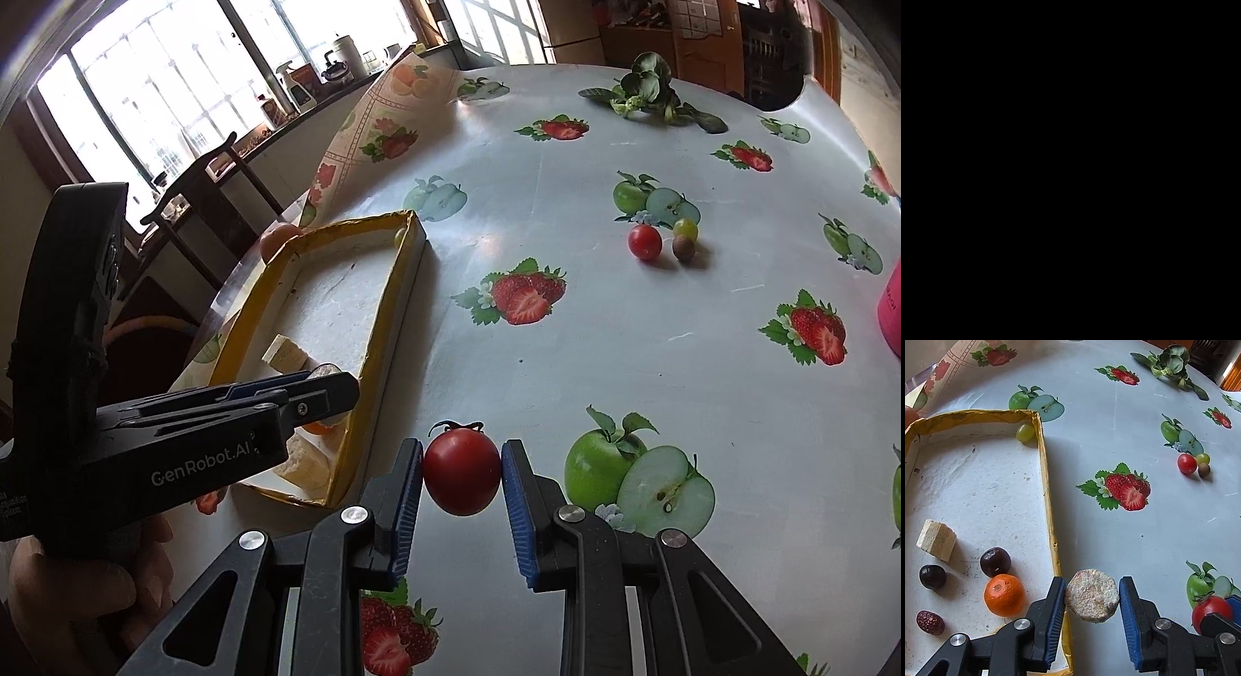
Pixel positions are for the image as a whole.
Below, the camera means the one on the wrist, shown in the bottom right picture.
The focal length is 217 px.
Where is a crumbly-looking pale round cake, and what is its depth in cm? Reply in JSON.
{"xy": [1092, 600], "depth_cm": 11.2}
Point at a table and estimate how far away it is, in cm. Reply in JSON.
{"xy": [1173, 542], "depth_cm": 24.2}
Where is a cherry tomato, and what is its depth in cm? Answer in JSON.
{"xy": [1186, 463], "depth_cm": 28.8}
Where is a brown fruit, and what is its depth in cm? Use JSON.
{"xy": [1204, 469], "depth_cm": 29.9}
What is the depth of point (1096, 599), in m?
0.11
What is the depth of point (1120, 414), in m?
0.32
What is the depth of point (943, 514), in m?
0.20
